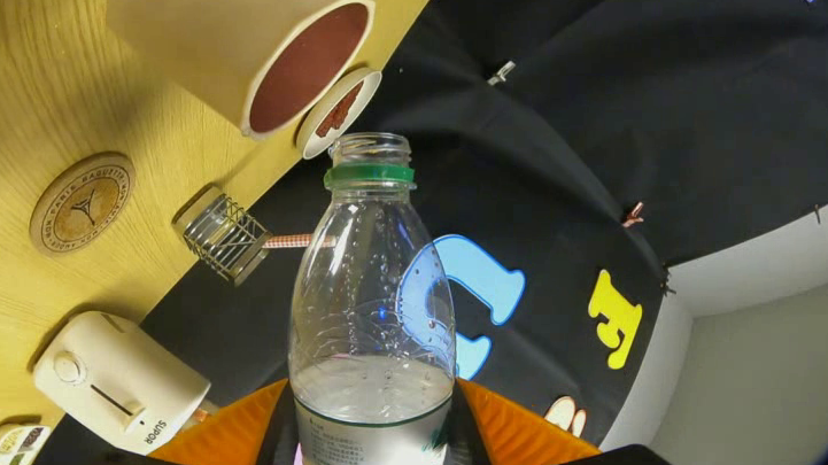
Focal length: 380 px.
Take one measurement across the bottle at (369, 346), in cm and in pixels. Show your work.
Physical size ≈ 5.6 cm
Edges: (289, 346), (454, 346)
Apparent size = 454 - 289 = 165 px
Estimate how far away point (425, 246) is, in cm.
12.5
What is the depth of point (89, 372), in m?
0.248
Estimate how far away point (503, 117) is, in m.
1.055
